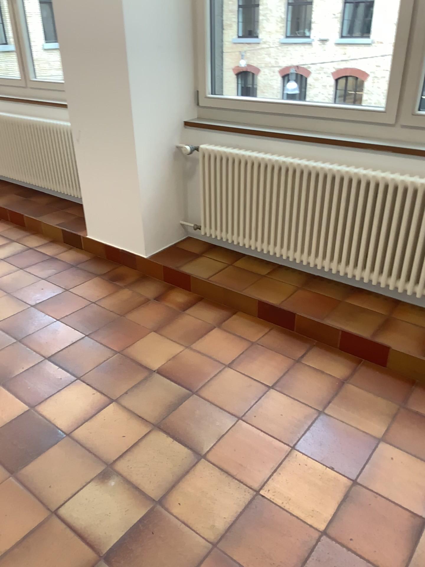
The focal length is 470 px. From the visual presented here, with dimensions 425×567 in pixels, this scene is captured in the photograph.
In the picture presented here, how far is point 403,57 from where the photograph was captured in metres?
2.23

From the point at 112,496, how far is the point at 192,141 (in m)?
2.17

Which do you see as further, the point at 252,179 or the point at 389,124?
the point at 252,179

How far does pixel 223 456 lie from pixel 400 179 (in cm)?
152

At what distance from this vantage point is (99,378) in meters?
2.22

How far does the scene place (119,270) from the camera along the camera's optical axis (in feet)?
10.6

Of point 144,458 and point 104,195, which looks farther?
point 104,195

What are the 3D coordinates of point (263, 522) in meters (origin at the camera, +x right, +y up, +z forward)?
(0.17, -0.82, 1.56)

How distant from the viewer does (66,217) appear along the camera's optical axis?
3.90m

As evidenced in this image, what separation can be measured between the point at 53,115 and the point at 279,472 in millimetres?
3518

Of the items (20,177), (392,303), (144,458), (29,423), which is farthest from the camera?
(20,177)

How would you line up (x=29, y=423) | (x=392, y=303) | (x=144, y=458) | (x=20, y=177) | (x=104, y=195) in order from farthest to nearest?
(x=20, y=177) → (x=104, y=195) → (x=392, y=303) → (x=29, y=423) → (x=144, y=458)

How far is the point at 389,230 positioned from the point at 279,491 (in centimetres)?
140

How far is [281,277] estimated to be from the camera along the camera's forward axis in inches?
114

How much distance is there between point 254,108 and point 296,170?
58 centimetres

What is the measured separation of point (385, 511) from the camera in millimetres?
1588

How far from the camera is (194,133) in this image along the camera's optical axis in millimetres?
3039

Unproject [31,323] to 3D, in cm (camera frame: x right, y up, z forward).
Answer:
(-102, -26, 265)

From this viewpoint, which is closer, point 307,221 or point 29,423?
point 29,423

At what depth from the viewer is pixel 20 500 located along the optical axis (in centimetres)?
164

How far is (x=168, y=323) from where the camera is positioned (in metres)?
2.65

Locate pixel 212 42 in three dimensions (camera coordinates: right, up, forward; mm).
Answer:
(6, 1506, 3004)

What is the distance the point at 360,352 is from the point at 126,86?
1932mm
